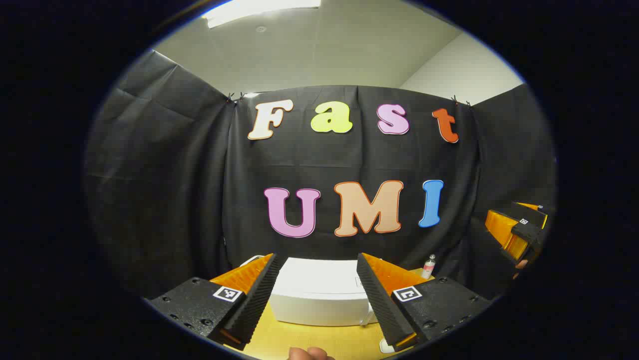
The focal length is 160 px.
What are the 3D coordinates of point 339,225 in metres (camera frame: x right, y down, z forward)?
(0.100, 0.240, 0.768)

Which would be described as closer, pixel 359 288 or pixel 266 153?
pixel 359 288

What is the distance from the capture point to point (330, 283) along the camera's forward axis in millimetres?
410

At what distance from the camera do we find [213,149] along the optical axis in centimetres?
80.1

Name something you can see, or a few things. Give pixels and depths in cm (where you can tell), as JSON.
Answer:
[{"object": "wooden table", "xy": [320, 343]}, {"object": "white microwave oven", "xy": [320, 300], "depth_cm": 34.2}]

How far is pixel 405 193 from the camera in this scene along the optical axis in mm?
730

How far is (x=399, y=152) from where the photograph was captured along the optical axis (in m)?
0.754

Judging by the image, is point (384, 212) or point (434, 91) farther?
point (434, 91)

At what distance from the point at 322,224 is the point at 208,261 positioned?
0.732 m

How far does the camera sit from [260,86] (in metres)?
1.802

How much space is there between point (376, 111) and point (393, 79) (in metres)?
1.540

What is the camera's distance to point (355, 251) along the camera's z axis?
2.445 feet

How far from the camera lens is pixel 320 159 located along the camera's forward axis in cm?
81.6

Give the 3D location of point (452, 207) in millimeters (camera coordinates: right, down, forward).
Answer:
(769, 163, 673)

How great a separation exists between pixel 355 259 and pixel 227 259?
0.803m

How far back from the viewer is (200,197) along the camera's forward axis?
27.16 inches

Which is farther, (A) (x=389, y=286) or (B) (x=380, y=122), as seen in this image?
(B) (x=380, y=122)

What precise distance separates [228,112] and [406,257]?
5.002 ft
